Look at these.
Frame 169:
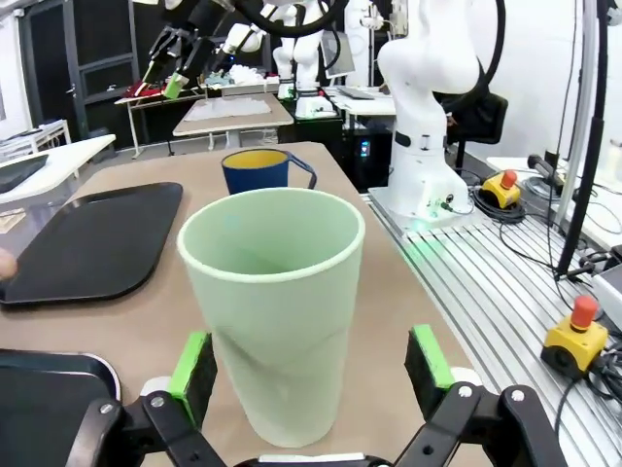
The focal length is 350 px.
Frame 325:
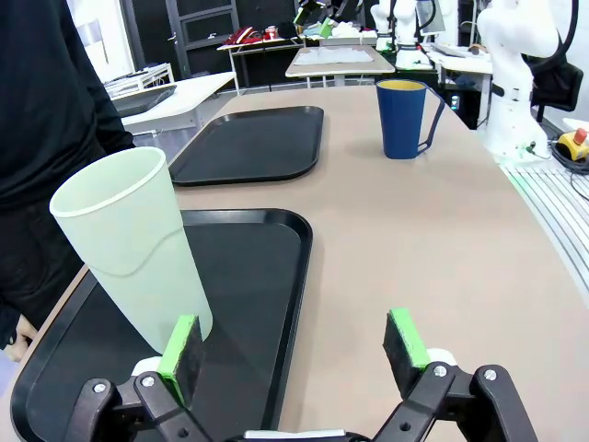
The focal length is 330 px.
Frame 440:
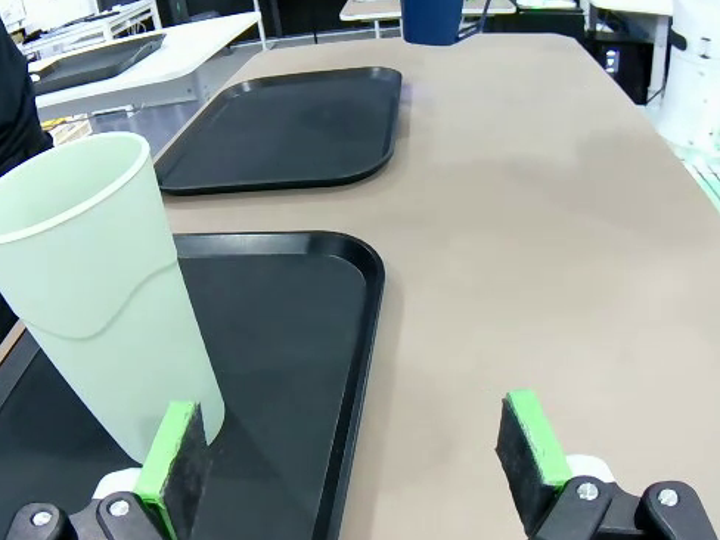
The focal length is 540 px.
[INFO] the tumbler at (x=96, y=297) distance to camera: 18.3 centimeters
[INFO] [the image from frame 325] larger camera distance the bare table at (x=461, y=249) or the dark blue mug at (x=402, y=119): The dark blue mug
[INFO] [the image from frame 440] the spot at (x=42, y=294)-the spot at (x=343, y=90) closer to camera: The spot at (x=42, y=294)
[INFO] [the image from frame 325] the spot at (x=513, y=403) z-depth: 7.2 centimeters
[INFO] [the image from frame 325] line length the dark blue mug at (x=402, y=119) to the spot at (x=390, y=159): 7.3 centimeters
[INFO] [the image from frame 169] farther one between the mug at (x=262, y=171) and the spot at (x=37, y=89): The spot at (x=37, y=89)
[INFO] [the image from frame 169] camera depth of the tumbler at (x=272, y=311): 13.3 centimeters
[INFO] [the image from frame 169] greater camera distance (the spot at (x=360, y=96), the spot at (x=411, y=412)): The spot at (x=360, y=96)
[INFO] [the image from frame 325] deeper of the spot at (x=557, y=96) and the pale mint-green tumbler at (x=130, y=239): The spot at (x=557, y=96)
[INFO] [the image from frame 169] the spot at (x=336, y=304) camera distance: 14.6 centimeters
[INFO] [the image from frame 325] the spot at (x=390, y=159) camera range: 51.4 centimeters
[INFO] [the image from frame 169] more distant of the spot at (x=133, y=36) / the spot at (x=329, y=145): The spot at (x=133, y=36)
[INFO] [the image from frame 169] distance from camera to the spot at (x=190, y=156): 83.0 centimeters
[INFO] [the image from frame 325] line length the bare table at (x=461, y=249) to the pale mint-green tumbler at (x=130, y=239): 31.8 centimeters
